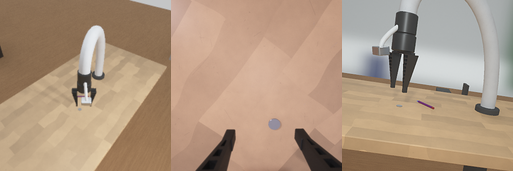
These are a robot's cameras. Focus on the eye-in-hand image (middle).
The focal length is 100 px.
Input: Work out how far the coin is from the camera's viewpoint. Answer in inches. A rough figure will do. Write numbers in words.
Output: seven inches
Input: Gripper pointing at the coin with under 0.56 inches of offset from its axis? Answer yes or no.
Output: no
